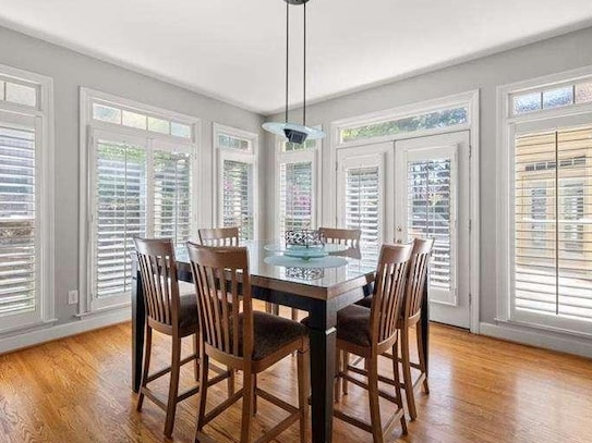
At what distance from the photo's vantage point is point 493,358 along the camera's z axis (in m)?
2.96

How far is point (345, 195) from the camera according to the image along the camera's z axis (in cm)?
447

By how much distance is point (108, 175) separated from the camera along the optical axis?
11.2ft

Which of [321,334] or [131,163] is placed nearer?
[321,334]

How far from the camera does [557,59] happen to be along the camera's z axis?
3.11 metres

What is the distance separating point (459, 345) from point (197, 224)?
3.03 meters

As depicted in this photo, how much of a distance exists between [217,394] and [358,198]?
2.79 m

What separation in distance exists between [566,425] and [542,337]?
1.29 m

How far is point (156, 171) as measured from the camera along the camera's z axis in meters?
3.83

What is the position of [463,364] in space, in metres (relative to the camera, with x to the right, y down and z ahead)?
(1.30, 1.11, 2.84)

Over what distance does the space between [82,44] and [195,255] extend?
8.87 feet

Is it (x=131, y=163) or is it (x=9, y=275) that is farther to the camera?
(x=131, y=163)

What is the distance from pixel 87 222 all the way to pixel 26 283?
71cm

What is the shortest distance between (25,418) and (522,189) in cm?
405

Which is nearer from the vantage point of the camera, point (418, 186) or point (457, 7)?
point (457, 7)

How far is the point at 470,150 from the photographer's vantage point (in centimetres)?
354

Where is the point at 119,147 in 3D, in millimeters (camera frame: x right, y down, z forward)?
(-1799, -754, 3514)

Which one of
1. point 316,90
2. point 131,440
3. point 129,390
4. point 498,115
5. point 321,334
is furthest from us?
point 316,90

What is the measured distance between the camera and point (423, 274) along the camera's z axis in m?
2.25

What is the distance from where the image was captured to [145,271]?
2043mm

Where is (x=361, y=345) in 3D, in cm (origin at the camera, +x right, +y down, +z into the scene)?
(32, 62, 179)

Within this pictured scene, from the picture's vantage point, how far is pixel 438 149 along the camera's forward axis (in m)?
3.71

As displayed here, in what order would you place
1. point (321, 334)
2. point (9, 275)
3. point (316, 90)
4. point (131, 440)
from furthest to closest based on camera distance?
point (316, 90)
point (9, 275)
point (131, 440)
point (321, 334)
